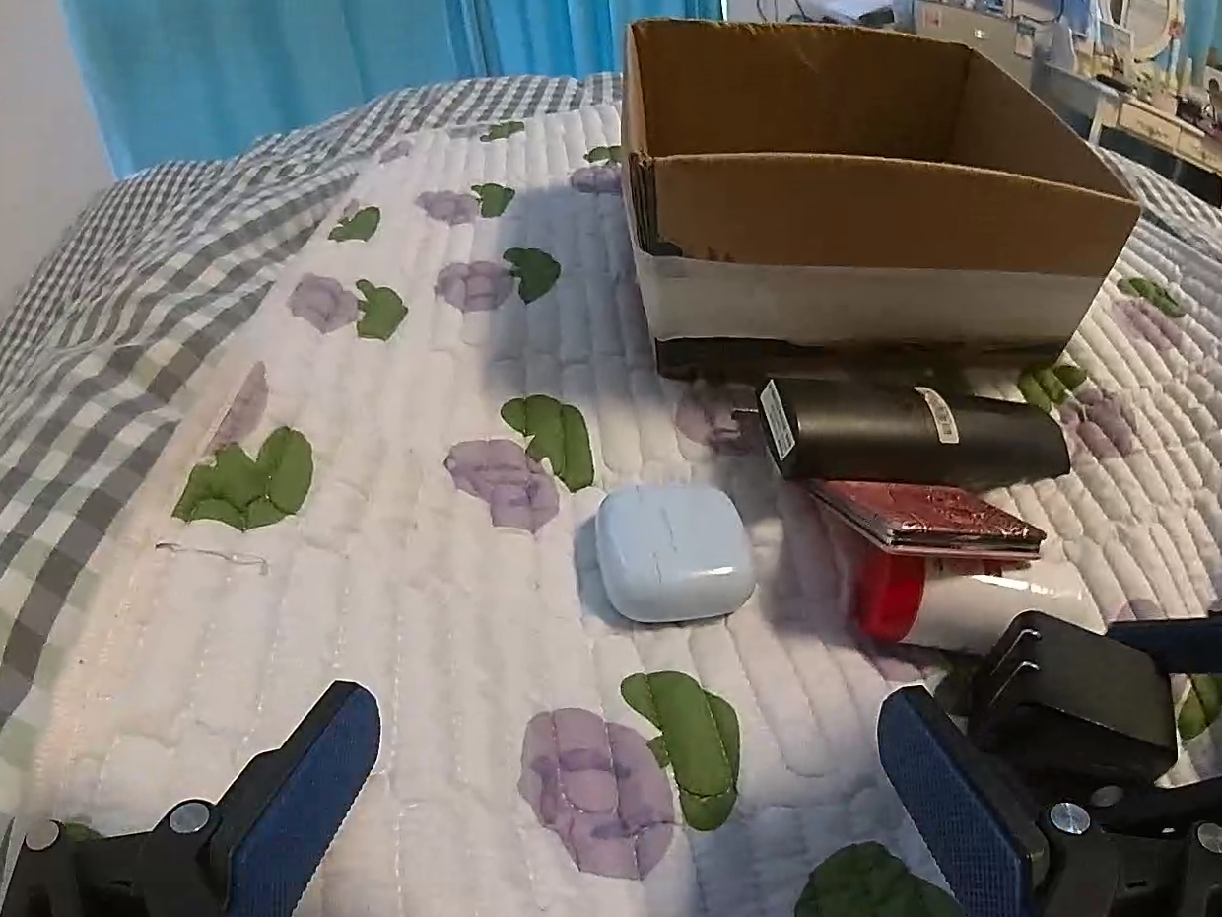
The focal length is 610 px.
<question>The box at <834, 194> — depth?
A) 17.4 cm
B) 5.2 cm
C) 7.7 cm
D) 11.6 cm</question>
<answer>A</answer>
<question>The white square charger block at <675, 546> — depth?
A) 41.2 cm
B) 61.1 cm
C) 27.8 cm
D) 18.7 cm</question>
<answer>D</answer>
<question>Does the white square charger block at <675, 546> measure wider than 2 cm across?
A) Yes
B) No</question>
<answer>A</answer>
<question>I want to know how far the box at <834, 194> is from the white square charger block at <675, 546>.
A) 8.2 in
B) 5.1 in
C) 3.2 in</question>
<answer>B</answer>
